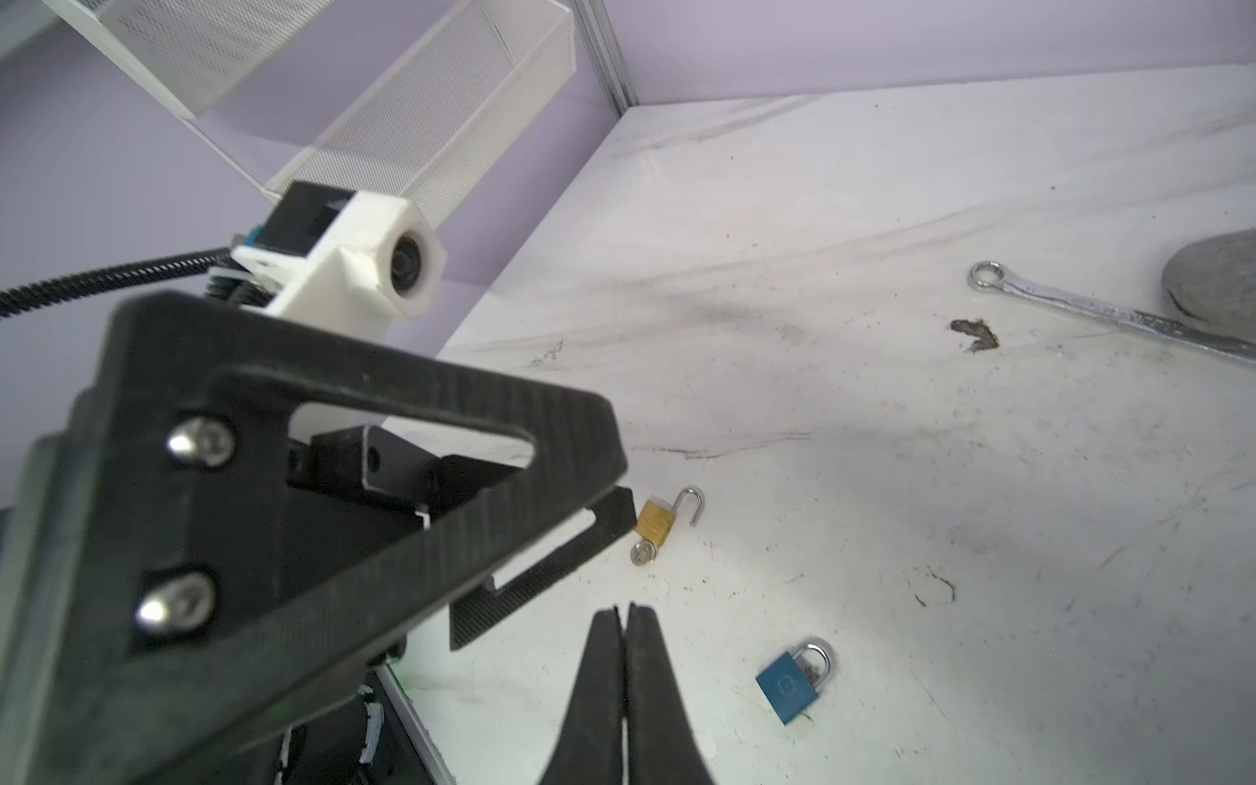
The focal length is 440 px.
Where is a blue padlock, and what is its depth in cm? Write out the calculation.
Pixel: (791, 691)
Edge pixels: (769, 701), (832, 650)
Apparent size = sqrt((832 - 769)^2 + (701 - 650)^2) = 81 px
Physical size: about 4.4 cm
Distance from the camera = focal length * physical size / apparent size = 440 * 4.4 / 81 = 23.9 cm
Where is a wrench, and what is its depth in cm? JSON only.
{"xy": [992, 276], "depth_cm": 32.2}
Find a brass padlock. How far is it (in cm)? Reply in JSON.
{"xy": [656, 519], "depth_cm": 32.7}
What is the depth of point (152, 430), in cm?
6.0
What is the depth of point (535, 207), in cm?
66.9
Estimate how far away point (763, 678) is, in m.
0.252
